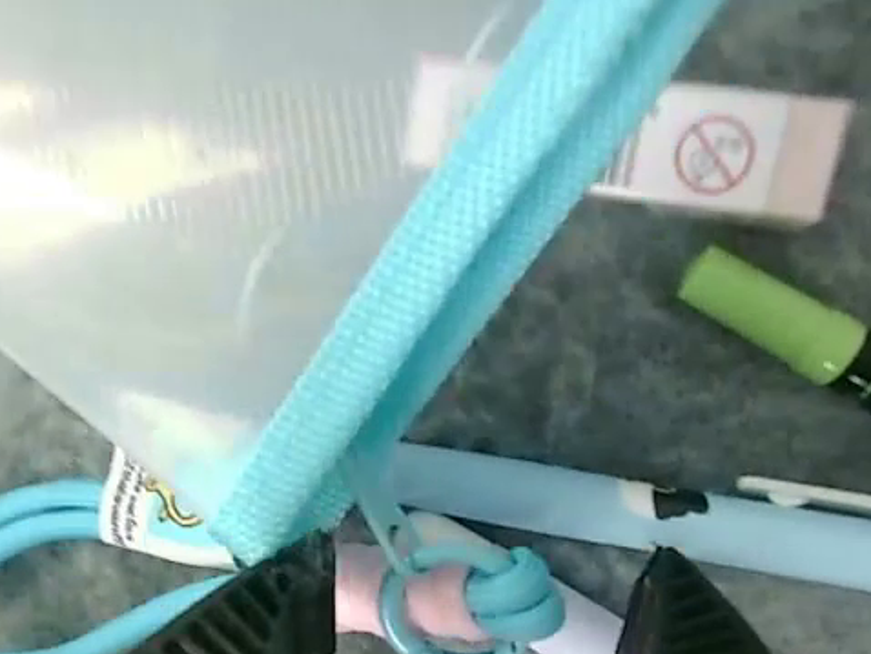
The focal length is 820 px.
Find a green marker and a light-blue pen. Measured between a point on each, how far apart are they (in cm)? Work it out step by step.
Green marker: pixel (789, 317), depth: about 12.4 cm
Light-blue pen: pixel (616, 512), depth: about 13.3 cm
Gap in the image plane: about 3.8 cm
Depth gap = 13.3 - 12.4 = 0.9 cm
Straight-line distance = sqrt(gap in the image plane^2 + depth gap^2) = sqrt(3.8^2 + 0.9^2) = 3.9 cm
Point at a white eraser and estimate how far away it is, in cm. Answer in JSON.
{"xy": [707, 148], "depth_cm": 12.7}
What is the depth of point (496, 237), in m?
0.117
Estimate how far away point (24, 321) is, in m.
0.163
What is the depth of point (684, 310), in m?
0.134
